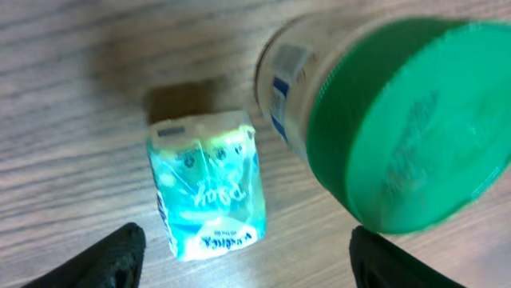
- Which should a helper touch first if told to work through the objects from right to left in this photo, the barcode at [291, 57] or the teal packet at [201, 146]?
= the barcode
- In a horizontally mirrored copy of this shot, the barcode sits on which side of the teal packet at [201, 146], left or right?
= left
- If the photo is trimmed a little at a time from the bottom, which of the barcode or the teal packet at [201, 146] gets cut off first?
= the teal packet
